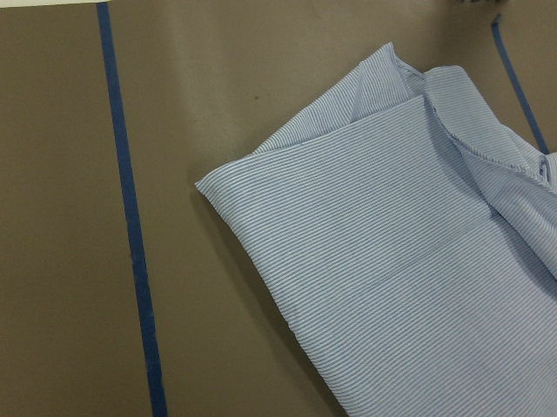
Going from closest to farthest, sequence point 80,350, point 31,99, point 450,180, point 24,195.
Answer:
point 80,350 < point 24,195 < point 31,99 < point 450,180

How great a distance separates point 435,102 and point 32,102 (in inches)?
13.99

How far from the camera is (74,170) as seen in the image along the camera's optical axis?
0.31 m

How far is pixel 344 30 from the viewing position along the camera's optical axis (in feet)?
1.32

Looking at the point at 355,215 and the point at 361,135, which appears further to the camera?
the point at 361,135

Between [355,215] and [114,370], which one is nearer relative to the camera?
[114,370]

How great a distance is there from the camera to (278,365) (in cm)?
29.8

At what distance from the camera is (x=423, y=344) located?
1.048 ft

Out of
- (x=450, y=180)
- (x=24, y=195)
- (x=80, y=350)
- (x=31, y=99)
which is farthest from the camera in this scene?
(x=450, y=180)

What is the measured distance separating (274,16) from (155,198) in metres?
0.21

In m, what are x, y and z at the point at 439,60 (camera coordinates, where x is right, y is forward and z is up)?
(0.163, 0.411, 0.153)

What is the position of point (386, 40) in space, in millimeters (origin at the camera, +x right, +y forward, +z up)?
(109, 408, 172)

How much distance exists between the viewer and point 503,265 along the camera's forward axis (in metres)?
0.35

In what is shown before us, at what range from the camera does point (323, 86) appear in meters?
0.38

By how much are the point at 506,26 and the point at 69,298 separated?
503 millimetres

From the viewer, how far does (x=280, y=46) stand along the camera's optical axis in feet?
1.25

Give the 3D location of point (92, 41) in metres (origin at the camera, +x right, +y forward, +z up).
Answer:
(-0.161, 0.349, 0.147)

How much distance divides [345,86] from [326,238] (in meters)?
0.15

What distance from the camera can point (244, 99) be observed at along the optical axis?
1.177ft

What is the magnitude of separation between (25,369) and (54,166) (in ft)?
0.48

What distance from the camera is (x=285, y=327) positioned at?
30.6 cm

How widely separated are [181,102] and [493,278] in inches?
12.09

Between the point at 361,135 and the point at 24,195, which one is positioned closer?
the point at 24,195
